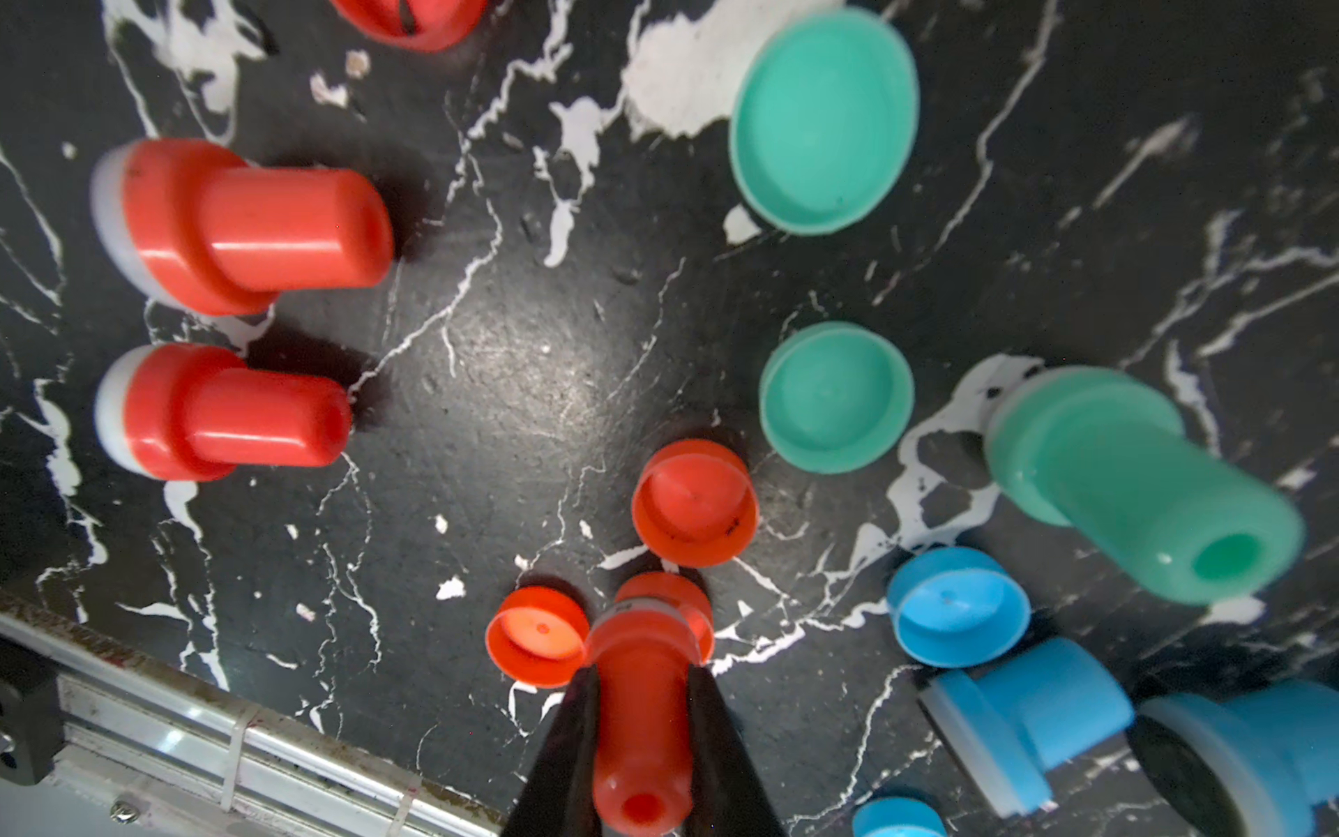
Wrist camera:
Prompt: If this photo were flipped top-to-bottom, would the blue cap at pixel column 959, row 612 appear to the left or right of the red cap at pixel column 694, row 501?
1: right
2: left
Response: 1

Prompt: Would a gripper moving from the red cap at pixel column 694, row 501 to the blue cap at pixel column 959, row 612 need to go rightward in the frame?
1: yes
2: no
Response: 1

